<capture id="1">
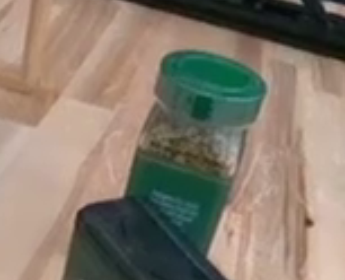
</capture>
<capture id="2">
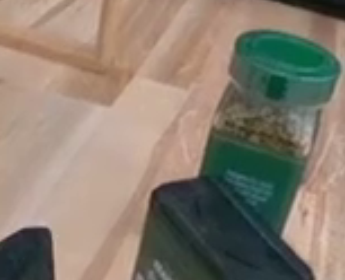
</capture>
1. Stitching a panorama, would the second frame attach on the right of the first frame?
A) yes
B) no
B
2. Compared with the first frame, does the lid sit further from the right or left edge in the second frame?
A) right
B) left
B
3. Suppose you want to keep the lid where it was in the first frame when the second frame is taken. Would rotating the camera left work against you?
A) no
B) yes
B
